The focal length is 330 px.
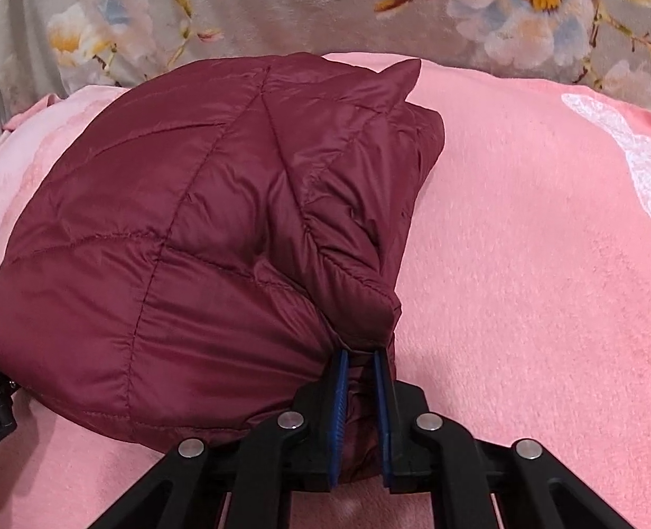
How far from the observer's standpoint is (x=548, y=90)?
0.318m

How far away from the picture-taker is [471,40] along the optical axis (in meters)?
0.326

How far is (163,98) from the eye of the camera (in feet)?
0.490

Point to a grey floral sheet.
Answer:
[265,1]

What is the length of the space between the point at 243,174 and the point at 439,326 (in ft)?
0.332

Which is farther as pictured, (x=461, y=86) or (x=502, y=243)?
(x=461, y=86)

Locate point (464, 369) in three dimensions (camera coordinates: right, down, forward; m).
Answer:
(0.055, 0.042, 0.118)

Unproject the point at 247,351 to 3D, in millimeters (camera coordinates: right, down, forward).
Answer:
(-21, 23, 83)

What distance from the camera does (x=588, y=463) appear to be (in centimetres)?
7.6

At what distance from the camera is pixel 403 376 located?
12.1 cm

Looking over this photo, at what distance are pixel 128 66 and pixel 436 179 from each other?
551 mm

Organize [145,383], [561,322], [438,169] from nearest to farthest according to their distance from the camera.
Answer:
1. [145,383]
2. [561,322]
3. [438,169]

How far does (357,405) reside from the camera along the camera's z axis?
0.102 m

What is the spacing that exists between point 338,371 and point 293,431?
2.8 cm

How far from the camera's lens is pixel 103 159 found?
4.78 inches

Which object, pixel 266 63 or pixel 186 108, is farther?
pixel 266 63

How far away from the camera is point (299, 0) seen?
30.7cm

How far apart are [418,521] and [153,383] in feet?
0.328
